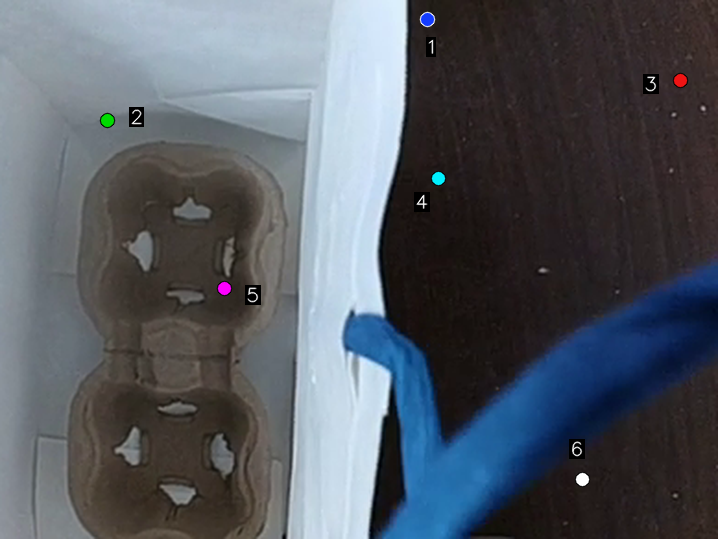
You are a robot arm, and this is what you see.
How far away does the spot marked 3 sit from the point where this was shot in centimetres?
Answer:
39.3
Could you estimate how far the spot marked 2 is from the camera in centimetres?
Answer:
33.0
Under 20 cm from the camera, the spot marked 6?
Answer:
no
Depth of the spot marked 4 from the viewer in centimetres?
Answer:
36.7
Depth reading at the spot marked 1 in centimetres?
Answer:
37.6
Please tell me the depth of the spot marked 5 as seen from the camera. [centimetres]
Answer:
33.0
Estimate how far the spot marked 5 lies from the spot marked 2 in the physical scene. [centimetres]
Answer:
11.8
